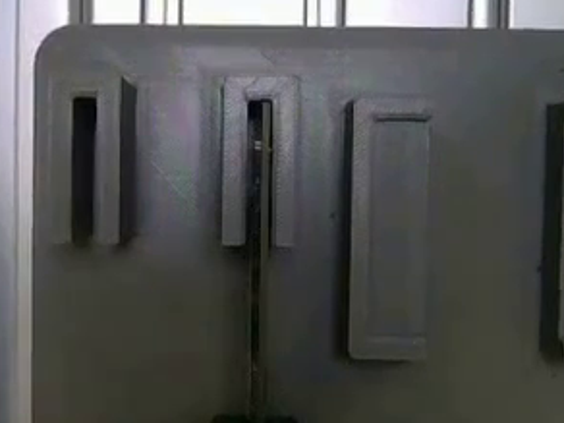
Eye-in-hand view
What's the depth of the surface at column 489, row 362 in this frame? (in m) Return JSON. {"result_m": 0.183}
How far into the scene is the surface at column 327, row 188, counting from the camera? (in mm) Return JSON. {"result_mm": 179}
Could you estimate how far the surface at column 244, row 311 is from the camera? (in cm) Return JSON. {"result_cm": 17.8}
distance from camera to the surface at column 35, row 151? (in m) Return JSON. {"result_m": 0.176}
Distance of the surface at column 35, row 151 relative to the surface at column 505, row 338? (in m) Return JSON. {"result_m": 0.119}
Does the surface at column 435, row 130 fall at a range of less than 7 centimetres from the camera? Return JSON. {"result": false}
